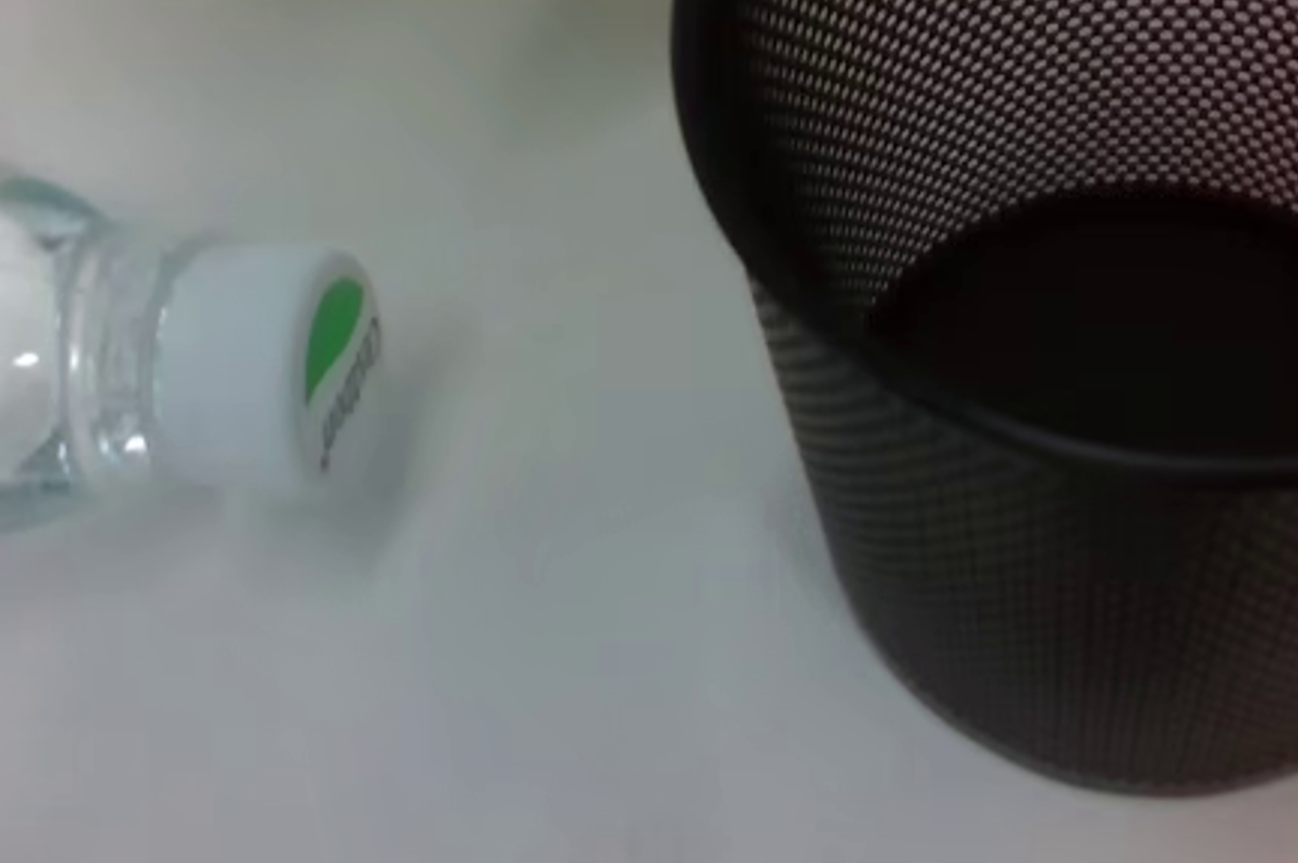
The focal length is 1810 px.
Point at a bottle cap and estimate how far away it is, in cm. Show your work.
Location: (286, 361)
Endpoints: (246, 483), (282, 246)
Size in the image = √((282 - 246)² + (483 - 246)²) = 240 px
True size ≈ 3.0 cm
Distance from the camera = focal length × true size / size in the image = 1810 × 3.0 / 240 = 22.6 cm
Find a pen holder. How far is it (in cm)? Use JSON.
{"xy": [1134, 373], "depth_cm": 23.5}
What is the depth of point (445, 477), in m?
0.254
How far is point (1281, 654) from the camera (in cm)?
16.9
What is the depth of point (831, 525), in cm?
20.8
